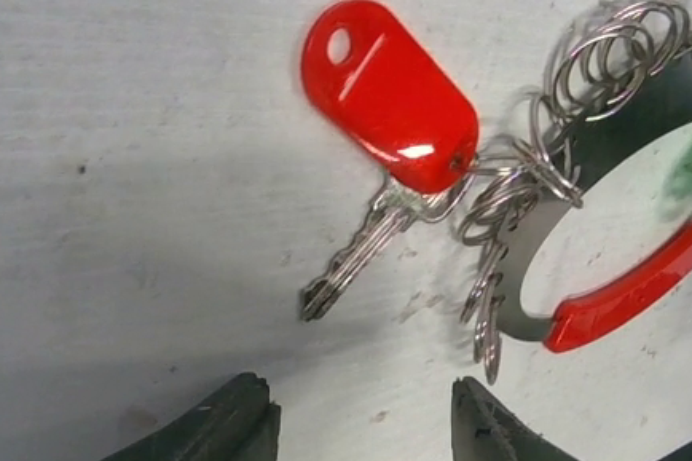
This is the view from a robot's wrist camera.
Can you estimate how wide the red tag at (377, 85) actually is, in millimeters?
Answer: 22 mm
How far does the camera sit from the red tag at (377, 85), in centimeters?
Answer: 13.0 cm
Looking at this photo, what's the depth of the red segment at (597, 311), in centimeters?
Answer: 22.1 cm
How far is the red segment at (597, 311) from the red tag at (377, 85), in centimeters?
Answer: 12.3 cm
